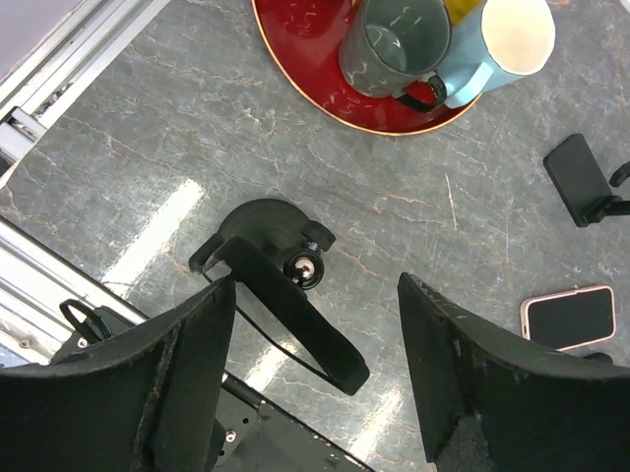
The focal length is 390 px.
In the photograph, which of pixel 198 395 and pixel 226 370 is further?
pixel 226 370

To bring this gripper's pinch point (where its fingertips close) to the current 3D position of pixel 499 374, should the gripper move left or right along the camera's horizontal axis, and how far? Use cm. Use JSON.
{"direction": "right", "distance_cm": 3.3}

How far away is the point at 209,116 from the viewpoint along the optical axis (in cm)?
39.4

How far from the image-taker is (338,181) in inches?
17.03

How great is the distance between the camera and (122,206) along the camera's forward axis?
14.78 inches

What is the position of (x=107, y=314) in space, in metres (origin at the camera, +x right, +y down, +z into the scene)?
(-0.204, 0.074, 0.367)

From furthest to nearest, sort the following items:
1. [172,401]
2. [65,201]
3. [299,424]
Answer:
[299,424]
[65,201]
[172,401]

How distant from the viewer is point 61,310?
1.104 ft

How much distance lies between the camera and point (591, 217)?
51.3cm

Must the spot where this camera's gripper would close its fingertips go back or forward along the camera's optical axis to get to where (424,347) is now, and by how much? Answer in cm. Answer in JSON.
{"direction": "back", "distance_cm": 3.6}

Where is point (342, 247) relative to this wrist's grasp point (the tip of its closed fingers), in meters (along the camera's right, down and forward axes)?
(0.026, -0.008, 0.287)

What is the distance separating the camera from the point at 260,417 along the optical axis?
1.366 ft

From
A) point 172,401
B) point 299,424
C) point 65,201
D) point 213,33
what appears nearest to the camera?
point 172,401

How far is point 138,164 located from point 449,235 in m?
0.36

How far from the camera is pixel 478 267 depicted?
1.593 feet

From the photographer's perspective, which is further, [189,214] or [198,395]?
[189,214]

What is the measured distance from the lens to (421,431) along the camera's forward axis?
0.388 ft

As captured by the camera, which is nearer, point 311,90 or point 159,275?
point 159,275

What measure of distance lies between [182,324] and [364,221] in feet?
1.17

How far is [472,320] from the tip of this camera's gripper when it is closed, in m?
0.06

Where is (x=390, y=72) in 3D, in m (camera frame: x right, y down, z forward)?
(0.065, -0.155, 0.360)

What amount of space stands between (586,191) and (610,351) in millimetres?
237

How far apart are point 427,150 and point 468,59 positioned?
0.12 metres

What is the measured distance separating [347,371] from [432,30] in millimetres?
351

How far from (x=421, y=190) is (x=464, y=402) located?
15.68 inches

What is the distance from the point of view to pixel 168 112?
38.3 cm

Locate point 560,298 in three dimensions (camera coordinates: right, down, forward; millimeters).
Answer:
(319, 81, 508)
